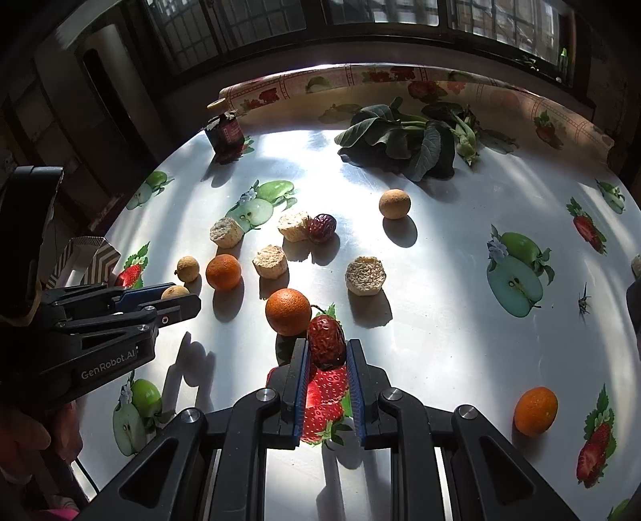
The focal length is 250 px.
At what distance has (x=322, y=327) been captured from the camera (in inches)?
4.76

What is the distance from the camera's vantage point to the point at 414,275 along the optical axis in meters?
0.180

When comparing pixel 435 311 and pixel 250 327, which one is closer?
pixel 435 311

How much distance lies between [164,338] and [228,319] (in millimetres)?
74

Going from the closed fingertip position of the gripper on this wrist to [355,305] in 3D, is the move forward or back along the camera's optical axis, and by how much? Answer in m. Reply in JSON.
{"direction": "forward", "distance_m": 0.048}

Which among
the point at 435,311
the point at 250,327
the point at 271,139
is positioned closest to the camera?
the point at 435,311

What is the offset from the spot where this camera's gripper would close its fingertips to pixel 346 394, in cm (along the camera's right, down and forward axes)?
(1.4, 3.4, 1.9)

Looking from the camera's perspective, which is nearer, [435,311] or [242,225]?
[435,311]

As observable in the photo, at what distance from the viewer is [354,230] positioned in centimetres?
21.2

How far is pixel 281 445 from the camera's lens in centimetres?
6.3

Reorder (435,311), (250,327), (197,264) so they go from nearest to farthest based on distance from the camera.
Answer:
(435,311) → (250,327) → (197,264)

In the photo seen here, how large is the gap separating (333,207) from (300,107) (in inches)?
12.21

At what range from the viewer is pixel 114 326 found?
0.097 m

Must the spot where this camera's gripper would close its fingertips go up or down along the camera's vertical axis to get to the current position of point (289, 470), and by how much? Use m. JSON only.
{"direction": "down", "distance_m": 0.084}

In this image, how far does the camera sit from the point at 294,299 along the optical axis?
0.156 meters

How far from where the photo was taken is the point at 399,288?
0.178m

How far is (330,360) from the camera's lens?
0.376ft

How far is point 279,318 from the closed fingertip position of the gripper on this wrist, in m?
0.042

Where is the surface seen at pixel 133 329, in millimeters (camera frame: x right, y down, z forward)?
(-97, 23, 98)

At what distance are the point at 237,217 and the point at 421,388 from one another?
0.784 ft

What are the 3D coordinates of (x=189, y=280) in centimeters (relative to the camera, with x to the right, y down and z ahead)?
(-12.5, -0.5, 21.0)

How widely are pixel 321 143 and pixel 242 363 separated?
294 mm

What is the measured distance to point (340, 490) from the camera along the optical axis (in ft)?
0.378

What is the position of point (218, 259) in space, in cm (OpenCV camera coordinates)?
(-8.6, -2.2, 19.3)

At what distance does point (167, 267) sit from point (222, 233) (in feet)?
0.287

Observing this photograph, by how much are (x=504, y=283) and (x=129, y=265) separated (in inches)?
16.52

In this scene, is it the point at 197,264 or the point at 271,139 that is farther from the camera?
the point at 271,139
